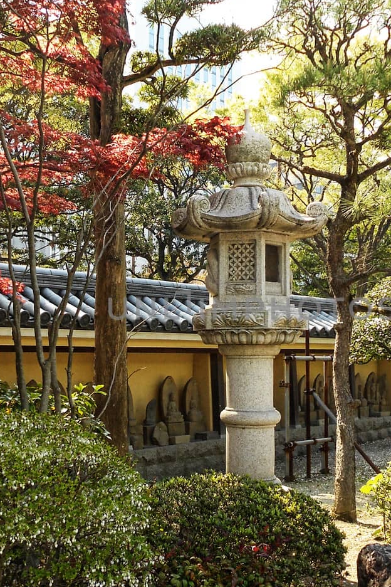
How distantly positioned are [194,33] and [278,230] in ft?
8.35

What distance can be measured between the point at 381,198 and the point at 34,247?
4595mm

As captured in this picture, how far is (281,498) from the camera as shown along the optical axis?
5.02 metres

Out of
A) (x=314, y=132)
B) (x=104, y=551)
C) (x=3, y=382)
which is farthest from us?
(x=314, y=132)

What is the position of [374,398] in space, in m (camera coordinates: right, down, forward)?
(5.00, 2.94, 17.03)

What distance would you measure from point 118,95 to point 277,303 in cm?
325

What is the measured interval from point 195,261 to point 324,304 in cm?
418

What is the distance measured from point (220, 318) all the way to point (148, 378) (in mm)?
6143

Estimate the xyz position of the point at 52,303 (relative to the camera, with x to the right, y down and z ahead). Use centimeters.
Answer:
(-202, 15, 912)

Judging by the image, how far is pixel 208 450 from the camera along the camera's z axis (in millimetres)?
11787

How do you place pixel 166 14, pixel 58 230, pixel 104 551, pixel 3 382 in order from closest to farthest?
pixel 104 551 → pixel 3 382 → pixel 166 14 → pixel 58 230

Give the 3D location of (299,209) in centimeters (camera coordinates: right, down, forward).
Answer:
(200, -161, 1180)

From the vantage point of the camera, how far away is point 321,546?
183 inches

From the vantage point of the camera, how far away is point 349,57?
28.0 feet

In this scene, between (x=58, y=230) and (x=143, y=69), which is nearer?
(x=143, y=69)

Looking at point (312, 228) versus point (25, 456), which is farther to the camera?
point (312, 228)

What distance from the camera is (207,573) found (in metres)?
3.55

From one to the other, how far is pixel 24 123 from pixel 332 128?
3951 mm

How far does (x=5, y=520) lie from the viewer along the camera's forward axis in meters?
3.11

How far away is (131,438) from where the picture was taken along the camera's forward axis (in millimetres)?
10920

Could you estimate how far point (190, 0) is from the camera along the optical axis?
674 cm

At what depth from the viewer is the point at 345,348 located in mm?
8317

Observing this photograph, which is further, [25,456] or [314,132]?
[314,132]
